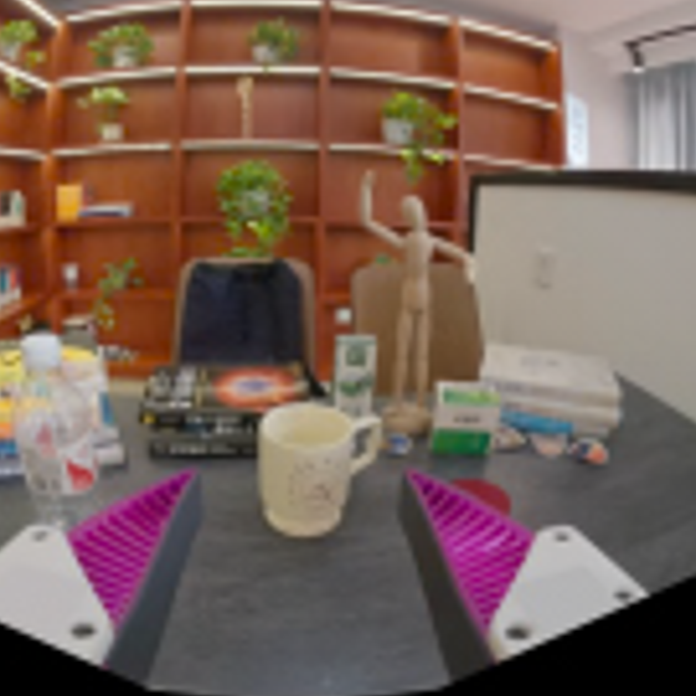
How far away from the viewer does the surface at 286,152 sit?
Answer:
237.4 centimeters
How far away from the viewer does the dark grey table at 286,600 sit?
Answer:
34.0 centimeters
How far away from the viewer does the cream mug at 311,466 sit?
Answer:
38.9 centimeters
